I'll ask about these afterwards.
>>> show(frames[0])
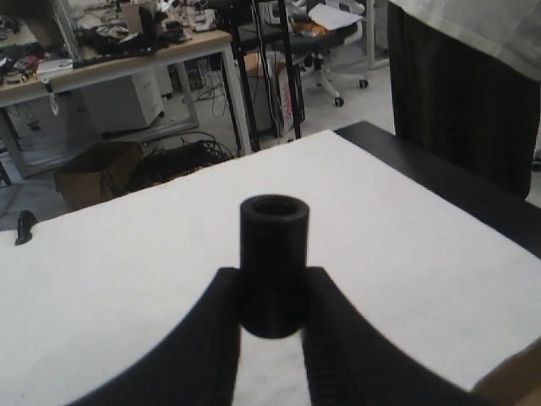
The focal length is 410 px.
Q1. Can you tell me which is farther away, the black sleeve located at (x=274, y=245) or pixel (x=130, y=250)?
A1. Pixel (x=130, y=250)

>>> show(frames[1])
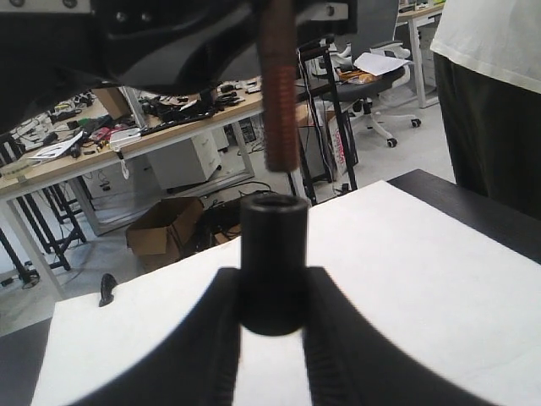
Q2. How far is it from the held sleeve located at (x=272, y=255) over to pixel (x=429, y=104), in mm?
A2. About 3474 mm

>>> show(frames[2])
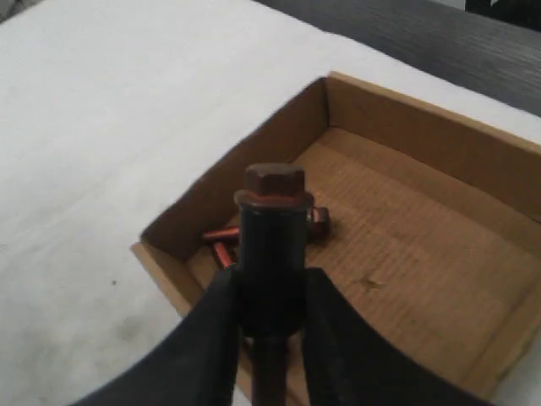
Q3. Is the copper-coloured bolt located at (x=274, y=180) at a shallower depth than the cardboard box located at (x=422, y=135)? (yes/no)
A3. Yes

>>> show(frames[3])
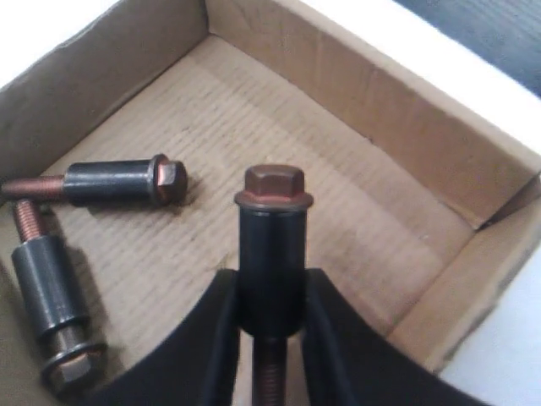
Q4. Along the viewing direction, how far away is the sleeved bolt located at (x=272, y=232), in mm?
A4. About 102 mm

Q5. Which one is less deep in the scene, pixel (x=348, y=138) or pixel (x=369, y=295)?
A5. Pixel (x=369, y=295)

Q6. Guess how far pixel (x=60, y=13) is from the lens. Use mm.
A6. About 220 mm

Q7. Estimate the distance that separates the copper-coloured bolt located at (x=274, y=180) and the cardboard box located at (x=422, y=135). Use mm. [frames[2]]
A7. About 146 mm

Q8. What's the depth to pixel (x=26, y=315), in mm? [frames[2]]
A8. About 251 mm

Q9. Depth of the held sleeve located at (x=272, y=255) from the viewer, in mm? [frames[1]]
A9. About 106 mm

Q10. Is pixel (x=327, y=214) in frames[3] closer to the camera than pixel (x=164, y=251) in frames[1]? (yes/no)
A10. Yes

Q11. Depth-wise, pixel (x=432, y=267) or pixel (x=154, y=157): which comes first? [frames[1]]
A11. Pixel (x=432, y=267)

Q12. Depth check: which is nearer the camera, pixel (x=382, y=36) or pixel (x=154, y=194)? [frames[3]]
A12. Pixel (x=154, y=194)

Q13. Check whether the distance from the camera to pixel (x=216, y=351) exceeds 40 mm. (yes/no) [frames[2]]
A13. Yes

